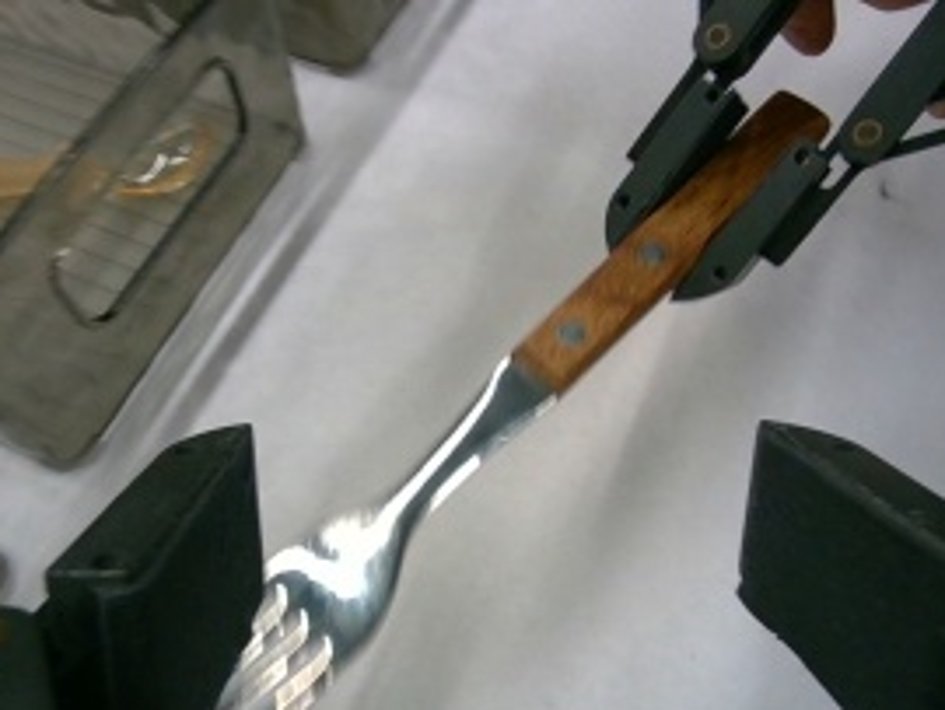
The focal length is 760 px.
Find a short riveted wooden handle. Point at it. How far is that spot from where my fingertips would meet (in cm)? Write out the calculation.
Where the fingertips would meet: pixel (508, 471), depth: about 11.4 cm
Short riveted wooden handle: pixel (642, 271), depth: about 15.8 cm
Forward = object depth - fingertip depth = 15.8 - 11.4 = 4.4 cm
Right of the fingertips: about 3.2 cm
Down from the fingertips: about -3.9 cm
Total distance = sqrt(forward^2 + right^2 + down^2) = sqrt(4.4^2 + 3.2^2 + (-3.9)^2) = 6.7 cm
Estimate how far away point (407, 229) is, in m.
0.262
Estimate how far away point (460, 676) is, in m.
0.197
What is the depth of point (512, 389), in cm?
15.1
